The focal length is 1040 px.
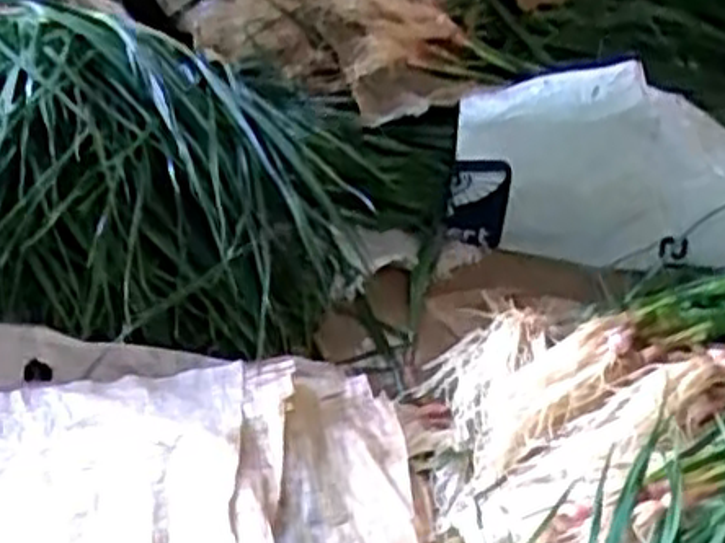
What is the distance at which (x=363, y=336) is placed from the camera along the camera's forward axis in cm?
118.4

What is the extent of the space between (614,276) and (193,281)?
521mm

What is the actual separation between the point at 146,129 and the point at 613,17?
0.741 meters

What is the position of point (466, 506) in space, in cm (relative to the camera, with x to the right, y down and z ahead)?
(7.4, 16.8, 74.8)

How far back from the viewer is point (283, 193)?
116.6 centimetres

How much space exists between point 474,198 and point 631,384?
534mm

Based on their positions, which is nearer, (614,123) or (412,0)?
(614,123)

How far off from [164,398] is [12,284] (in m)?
0.204

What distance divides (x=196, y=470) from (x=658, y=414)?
1.129 feet

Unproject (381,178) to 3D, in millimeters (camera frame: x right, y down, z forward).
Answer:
(23, -115, 1292)

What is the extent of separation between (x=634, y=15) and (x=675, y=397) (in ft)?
2.876

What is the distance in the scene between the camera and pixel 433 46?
4.452 feet

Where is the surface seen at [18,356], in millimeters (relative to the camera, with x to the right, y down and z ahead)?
(-318, 79, 953)

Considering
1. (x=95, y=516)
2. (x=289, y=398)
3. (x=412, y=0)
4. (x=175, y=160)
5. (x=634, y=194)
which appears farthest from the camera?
(x=412, y=0)

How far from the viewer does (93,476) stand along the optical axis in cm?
82.4

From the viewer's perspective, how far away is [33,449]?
0.859m

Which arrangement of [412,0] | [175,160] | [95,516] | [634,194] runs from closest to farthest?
[95,516] < [175,160] < [634,194] < [412,0]

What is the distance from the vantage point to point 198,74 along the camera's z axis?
1.312 m

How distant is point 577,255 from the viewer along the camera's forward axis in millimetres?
1252

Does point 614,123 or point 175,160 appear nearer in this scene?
point 175,160

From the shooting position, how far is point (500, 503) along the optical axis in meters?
0.707

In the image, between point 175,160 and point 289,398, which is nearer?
point 289,398

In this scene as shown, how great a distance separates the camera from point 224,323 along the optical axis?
103.2 cm
